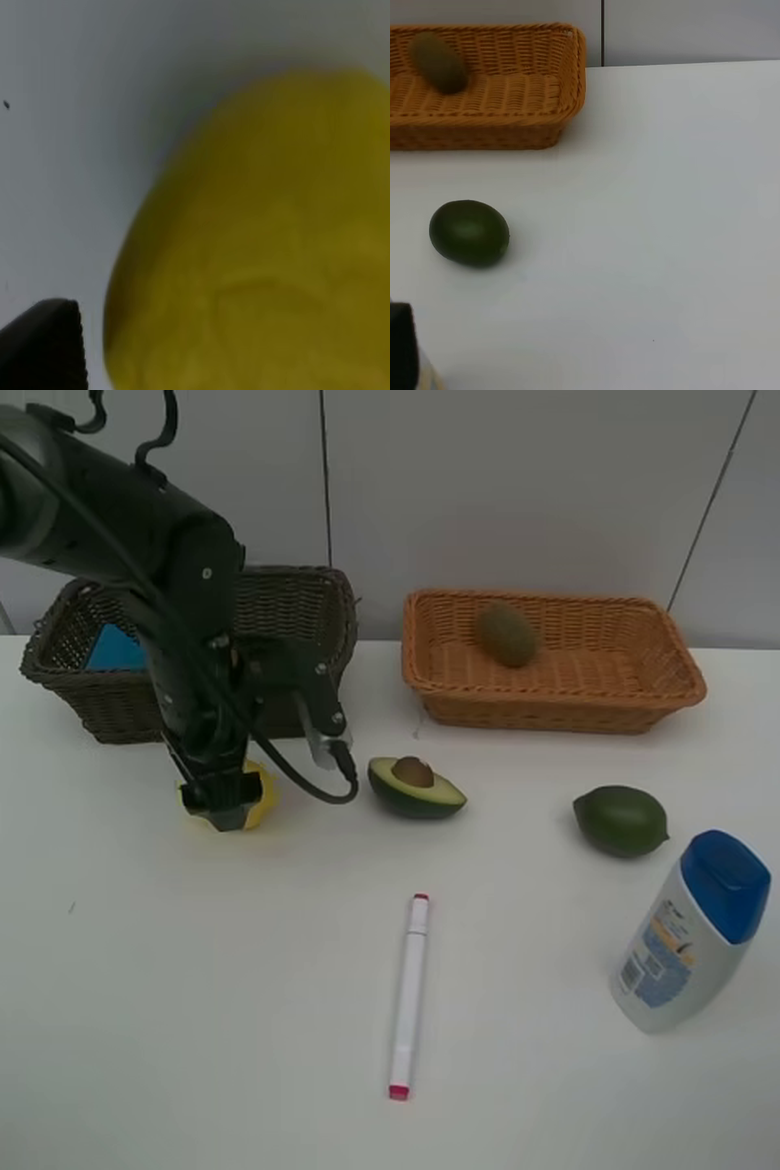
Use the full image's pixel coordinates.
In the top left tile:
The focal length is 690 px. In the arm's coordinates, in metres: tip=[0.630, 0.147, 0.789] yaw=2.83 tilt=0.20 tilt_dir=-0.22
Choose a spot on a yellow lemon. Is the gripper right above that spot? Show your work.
Yellow lemon: at (286, 252)
Spot straight below the gripper: (310, 321)
Offset right in the picture ≈ -0.005 m
Offset up in the picture ≈ 0.012 m
Picture right, in the arm's axes = (cos(yaw), sin(yaw)) = (cos(2.83), sin(2.83)) = (-0.952, 0.307)
Picture up, in the arm's axes = (-sin(yaw), cos(yaw)) = (-0.307, -0.952)
Move = offset right × picture right + offset up × picture up = -0.005 × (-0.952, 0.307) + 0.012 × (-0.307, -0.952) = (0.001, -0.013) m
New position = tip + move = (0.630, 0.147) + (0.001, -0.013) = (0.631, 0.134) m
Distance to move = √(0.001² + (-0.013)²) = 0.013 m
Lined up (within 0.02 m)? 0.013 < 0.02, so yes
